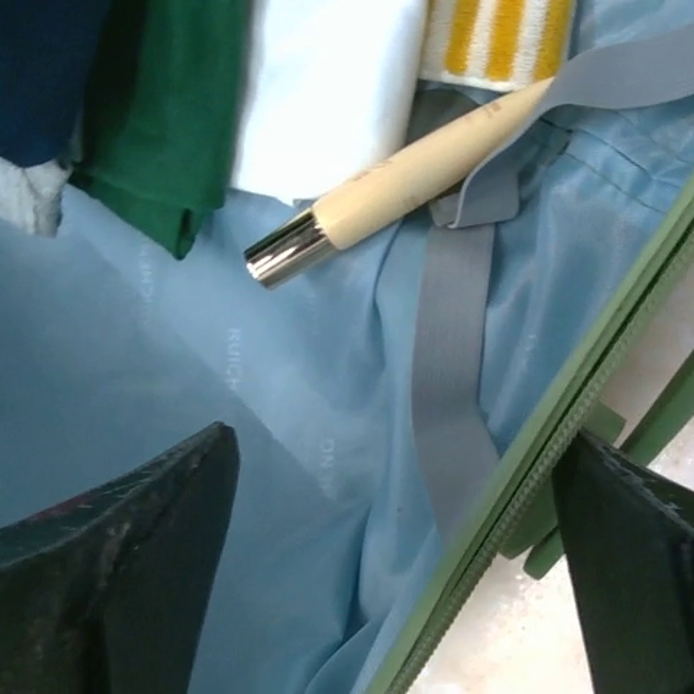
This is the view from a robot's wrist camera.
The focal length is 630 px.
Q: Should the hand be moved left or right to match up with the grey strap at pixel (636, 73)? Answer in a sentence.
A: With the gripper as reference, the grey strap at pixel (636, 73) sits to the right.
Q: Tell me the distance from the viewpoint to the grey strap at pixel (636, 73). Answer in a sentence.
A: The grey strap at pixel (636, 73) is at a depth of 16.4 centimeters.
